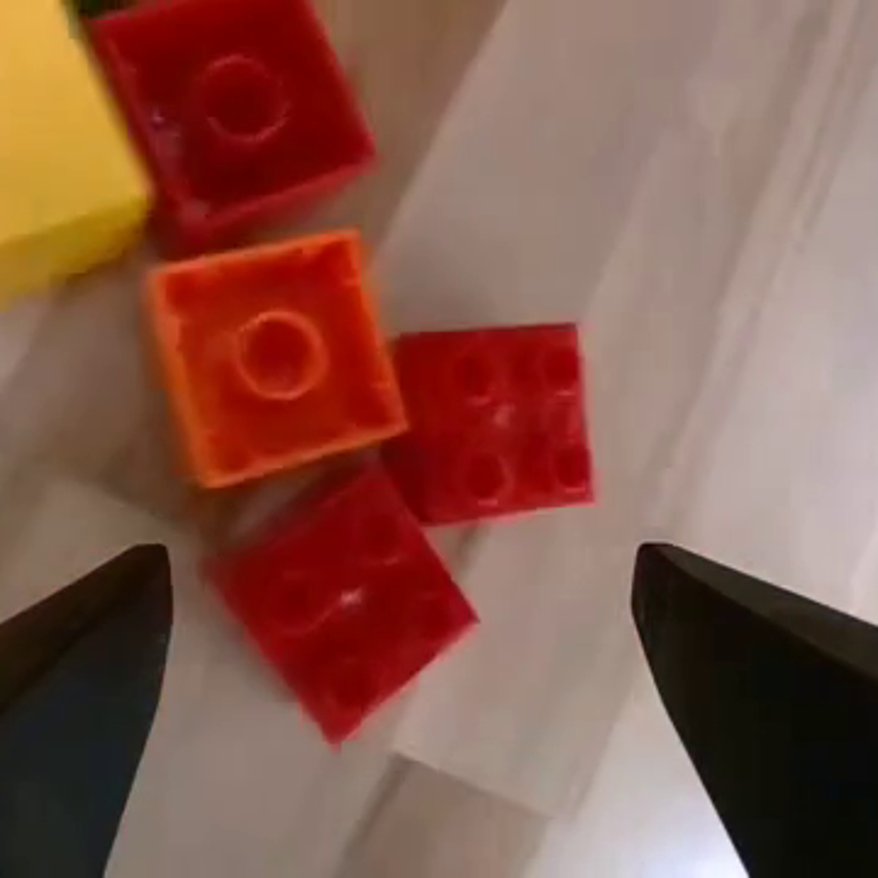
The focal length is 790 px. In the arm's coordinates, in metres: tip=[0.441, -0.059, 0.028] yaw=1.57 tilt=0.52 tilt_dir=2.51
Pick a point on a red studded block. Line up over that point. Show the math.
Red studded block: at (340, 593)
Spot straight below the gripper: (372, 563)
Error right in the picture ≈ -0.006 m
Error up in the picture ≈ -0.005 m
Picture right, in the arm's axes = (cos(yaw), sin(yaw)) = (cos(1.57), sin(1.57)) = (0.001, 1.000)
Picture up, in the arm's axes = (-sin(yaw), cos(yaw)) = (-1.000, 0.001)
Move = error right · picture right + error up · picture up = -0.006 · (0.001, 1.000) + (-0.005) · (-1.000, 0.001) = (0.005, -0.006) m
Goal = tip + move = (0.441, -0.059) + (0.005, -0.006) = (0.446, -0.065) m
Distance to move = √(0.005² + (-0.006)²) = 0.008 m
Already lined up (within 0.02 m)? 0.008 < 0.02, so yes
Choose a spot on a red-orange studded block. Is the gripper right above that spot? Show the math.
Red-orange studded block: at (281, 386)
Spot straight below the gripper: (372, 563)
Error right in the picture ≈ -0.016 m
Error up in the picture ≈ 0.026 m
Picture right, in the arm's axes = (cos(yaw), sin(yaw)) = (cos(1.57), sin(1.57)) = (0.001, 1.000)
Picture up, in the arm's axes = (-sin(yaw), cos(yaw)) = (-1.000, 0.001)
Move = error right · picture right + error up · picture up = -0.016 · (0.001, 1.000) + 0.026 · (-1.000, 0.001) = (-0.026, -0.016) m
Goal = tip + move = (0.441, -0.059) + (-0.026, -0.016) = (0.415, -0.075) m
Distance to move = √((-0.026)² + (-0.016)²) = 0.031 m
Lined up (within 0.02 m)? 0.031 ≥ 0.02, so no
